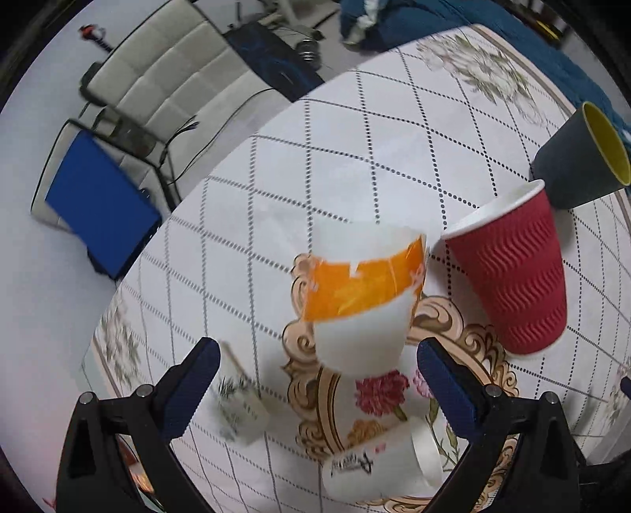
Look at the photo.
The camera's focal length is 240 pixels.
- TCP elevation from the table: 6.5 cm.
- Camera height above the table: 19.4 cm.
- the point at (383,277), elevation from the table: 7.1 cm.
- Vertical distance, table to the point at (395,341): 5.5 cm.
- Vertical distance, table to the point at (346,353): 6.0 cm.
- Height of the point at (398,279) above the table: 6.8 cm.
